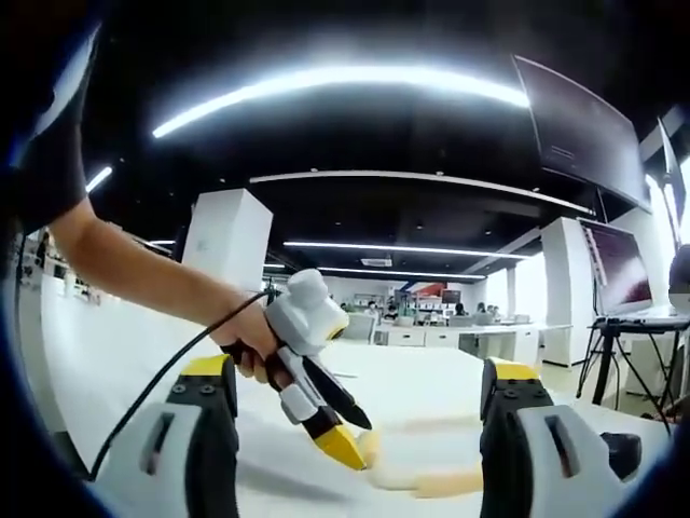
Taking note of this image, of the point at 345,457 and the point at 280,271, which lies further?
the point at 280,271

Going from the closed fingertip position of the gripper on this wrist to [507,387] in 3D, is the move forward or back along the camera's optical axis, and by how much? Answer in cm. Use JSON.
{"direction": "back", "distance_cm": 6.1}

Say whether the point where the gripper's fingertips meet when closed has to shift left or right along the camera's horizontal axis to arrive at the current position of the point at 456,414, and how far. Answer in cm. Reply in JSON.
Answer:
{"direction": "right", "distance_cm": 15.1}

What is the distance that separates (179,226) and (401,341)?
14.201 ft

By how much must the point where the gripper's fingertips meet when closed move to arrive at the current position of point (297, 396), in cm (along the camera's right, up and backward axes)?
(-6.3, -5.9, -3.6)

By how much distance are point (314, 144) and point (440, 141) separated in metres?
1.456

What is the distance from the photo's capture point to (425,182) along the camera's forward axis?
9.593 feet

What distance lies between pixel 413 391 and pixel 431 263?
517.2cm

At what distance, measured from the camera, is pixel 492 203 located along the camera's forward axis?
3.098 metres

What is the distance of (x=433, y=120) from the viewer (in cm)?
189.6

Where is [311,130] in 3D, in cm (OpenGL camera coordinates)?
(-52.4, 146.5, -217.9)

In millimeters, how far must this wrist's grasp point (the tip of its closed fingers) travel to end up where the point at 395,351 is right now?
914

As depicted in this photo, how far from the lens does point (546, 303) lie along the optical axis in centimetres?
317.3

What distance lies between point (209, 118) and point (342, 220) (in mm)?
2934

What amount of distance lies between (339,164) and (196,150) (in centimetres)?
207.7

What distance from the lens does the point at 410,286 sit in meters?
5.161

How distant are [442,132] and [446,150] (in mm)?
297

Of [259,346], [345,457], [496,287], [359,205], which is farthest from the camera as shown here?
[496,287]

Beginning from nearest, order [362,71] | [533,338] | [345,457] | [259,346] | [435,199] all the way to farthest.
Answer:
1. [345,457]
2. [259,346]
3. [362,71]
4. [533,338]
5. [435,199]

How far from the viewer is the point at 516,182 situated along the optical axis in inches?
98.96

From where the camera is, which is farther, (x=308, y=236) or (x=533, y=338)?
(x=308, y=236)

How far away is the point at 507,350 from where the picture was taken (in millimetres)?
2327

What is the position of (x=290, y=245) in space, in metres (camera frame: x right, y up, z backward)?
(-1.673, 0.412, -5.446)

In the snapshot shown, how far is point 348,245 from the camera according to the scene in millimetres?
5056

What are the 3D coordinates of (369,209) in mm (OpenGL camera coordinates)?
(187, 887, -3790)

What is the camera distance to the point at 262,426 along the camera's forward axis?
0.727 ft

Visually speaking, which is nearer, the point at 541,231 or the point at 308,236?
the point at 541,231
